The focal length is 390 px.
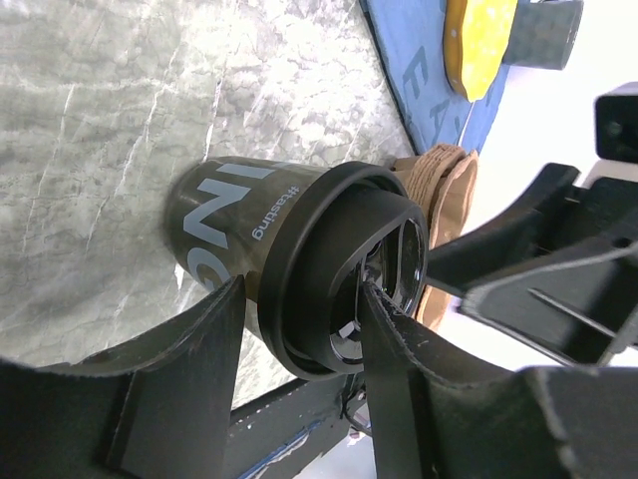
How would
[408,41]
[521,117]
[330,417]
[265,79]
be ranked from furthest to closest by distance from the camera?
[521,117]
[330,417]
[408,41]
[265,79]

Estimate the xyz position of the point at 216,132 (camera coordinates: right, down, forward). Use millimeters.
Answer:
(-52, -56, 200)

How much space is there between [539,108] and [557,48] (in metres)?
0.149

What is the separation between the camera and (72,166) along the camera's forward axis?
149 mm

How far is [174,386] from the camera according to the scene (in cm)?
7.5

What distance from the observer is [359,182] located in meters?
0.150

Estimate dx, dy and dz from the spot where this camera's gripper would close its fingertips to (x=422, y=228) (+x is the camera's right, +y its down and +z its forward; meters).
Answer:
(0.049, -0.023, 0.010)

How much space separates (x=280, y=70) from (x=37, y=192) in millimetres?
141

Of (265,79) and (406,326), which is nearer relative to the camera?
(406,326)

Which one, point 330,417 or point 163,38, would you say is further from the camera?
point 330,417

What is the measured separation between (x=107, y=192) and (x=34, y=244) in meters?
0.033

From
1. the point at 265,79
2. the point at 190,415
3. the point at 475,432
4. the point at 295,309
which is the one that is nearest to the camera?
the point at 475,432

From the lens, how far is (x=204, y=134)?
0.638 feet

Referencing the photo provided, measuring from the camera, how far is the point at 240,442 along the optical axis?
30.6cm

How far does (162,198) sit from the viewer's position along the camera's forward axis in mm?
185

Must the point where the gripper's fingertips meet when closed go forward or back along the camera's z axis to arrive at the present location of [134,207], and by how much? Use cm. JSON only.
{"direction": "forward", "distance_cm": 2.5}

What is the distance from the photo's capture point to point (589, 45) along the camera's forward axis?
0.637m

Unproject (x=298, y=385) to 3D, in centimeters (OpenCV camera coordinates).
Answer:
(-1.8, 13.3, 36.0)

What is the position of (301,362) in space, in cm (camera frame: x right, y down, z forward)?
(-0.6, 4.4, 14.3)

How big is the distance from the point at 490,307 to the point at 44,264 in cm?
18.8

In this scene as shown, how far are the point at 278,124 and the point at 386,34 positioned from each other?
125 millimetres

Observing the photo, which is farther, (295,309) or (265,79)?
(265,79)

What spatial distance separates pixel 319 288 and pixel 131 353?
0.200 feet

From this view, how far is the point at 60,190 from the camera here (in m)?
0.148

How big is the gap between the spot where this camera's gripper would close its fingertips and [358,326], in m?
0.026

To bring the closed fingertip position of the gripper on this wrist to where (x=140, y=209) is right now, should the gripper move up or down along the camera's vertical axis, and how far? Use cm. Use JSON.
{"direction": "up", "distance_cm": 3.3}

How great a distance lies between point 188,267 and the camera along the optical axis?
0.594 ft
